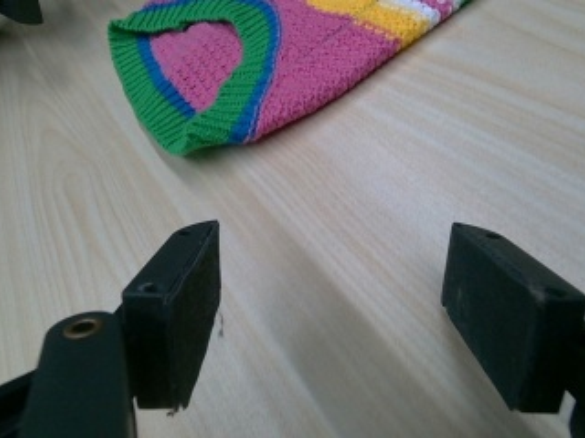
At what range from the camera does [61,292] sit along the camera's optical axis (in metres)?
0.161

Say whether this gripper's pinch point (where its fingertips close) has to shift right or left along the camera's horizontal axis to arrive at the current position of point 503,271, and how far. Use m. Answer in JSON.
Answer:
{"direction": "right", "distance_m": 0.028}

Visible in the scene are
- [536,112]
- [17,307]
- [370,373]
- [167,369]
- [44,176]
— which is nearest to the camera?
[167,369]

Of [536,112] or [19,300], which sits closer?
[536,112]

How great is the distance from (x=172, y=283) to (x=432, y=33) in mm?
149

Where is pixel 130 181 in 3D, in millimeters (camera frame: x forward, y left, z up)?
(180, 73, 17)

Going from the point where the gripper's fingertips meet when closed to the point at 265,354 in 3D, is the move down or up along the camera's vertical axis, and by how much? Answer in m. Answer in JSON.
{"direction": "down", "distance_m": 0.034}

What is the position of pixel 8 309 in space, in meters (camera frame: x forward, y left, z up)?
(0.166, 0.119, -0.038)

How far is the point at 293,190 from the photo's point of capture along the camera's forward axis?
0.480 feet

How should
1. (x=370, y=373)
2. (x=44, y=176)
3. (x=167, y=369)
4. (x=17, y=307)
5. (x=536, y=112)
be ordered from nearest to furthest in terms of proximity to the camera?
1. (x=167, y=369)
2. (x=370, y=373)
3. (x=536, y=112)
4. (x=17, y=307)
5. (x=44, y=176)

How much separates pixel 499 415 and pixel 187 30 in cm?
22.6

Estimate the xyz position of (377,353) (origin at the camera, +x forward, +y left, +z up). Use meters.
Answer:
(0.109, -0.023, -0.037)

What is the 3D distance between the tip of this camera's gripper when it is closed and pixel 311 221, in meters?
0.025

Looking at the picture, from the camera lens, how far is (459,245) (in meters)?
0.085

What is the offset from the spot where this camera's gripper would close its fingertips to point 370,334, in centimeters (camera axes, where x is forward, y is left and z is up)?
(0.0, -1.3, -2.6)

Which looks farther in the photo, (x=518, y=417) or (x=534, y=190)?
(x=534, y=190)

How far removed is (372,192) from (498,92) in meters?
0.057

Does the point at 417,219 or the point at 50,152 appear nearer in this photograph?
the point at 417,219

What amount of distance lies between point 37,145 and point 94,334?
20.5 centimetres

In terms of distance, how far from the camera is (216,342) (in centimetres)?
12.7

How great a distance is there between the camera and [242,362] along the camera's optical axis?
121 millimetres

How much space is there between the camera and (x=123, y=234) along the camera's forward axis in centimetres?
16.5

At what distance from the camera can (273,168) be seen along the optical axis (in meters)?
0.154

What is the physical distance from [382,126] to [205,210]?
0.075 meters

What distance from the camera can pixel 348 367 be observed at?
0.109 m

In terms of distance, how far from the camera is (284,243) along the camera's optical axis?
0.136 m
